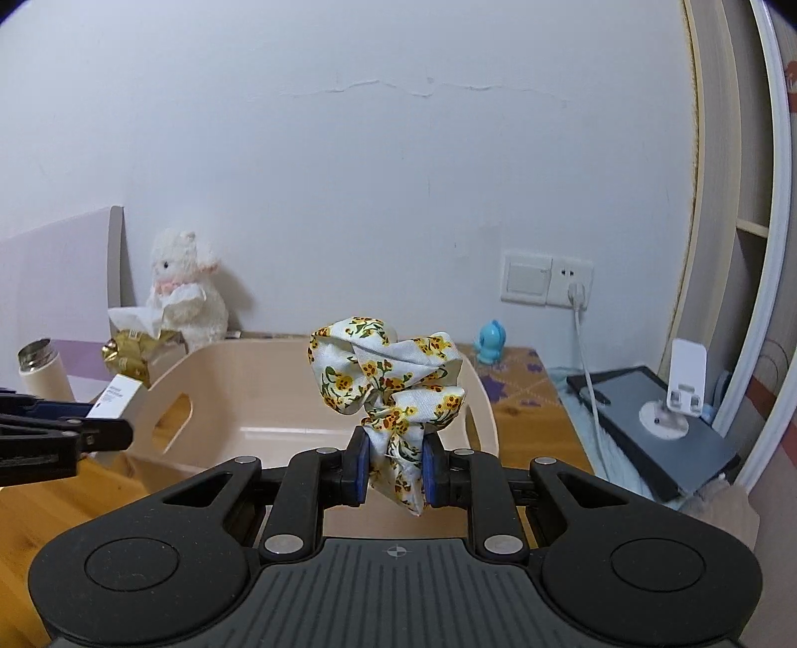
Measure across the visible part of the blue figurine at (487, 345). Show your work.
Real size: about 7.6 cm
Edges: (483, 364), (495, 320)
Size in the image = sqrt((495 - 483)^2 + (364 - 320)^2) = 46 px
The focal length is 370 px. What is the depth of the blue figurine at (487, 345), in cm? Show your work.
Depth = focal length * real size / size in the image = 370 * 7.6 / 46 = 61.1 cm
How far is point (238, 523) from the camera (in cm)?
6.9
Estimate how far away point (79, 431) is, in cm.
13.6
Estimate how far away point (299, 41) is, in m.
0.47
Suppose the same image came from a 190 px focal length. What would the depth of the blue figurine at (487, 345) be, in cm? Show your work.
Depth = focal length * real size / size in the image = 190 * 7.6 / 46 = 31.4 cm
